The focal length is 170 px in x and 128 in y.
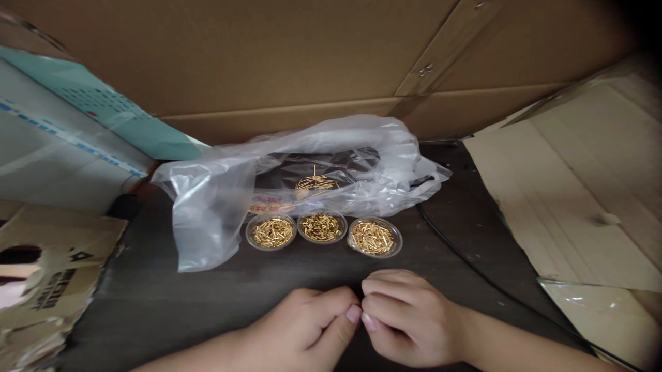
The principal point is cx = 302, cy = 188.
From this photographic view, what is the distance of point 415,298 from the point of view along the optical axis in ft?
0.49

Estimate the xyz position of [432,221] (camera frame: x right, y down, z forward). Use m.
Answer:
(0.224, 0.076, 0.286)

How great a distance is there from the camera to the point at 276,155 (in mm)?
312

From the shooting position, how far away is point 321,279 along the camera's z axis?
22.5 centimetres

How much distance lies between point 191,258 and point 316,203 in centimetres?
18.7

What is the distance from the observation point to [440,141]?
1.374 feet

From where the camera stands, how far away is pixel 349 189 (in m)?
0.29

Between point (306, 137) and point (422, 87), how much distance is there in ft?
0.72

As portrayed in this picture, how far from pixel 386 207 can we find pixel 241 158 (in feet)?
0.77

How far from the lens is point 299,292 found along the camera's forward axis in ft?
0.57

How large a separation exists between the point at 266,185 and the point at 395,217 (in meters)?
0.25

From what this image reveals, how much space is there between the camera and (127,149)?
337 millimetres

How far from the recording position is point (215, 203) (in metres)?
0.12

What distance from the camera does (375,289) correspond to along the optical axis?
0.541 ft

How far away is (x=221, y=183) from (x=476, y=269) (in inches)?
14.70

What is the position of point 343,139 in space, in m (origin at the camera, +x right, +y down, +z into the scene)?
(0.030, -0.047, 0.120)

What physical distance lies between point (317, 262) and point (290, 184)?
18.1 cm

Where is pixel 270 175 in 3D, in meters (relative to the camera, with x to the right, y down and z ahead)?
(-0.064, -0.034, 0.338)
